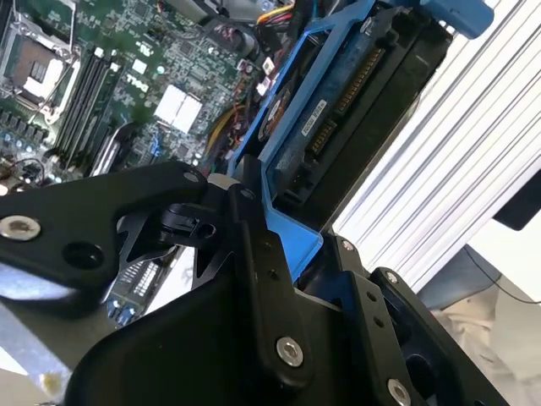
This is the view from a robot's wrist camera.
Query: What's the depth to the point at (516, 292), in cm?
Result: Roughly 71.3 cm from the viewpoint.
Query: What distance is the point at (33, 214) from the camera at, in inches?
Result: The point at (33, 214) sits about 2.7 in away.
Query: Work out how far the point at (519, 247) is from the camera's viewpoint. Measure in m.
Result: I'd estimate 0.625 m.
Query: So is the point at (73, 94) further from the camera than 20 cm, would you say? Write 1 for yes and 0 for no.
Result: 1
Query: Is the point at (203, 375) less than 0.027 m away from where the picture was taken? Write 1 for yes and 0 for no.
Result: 0
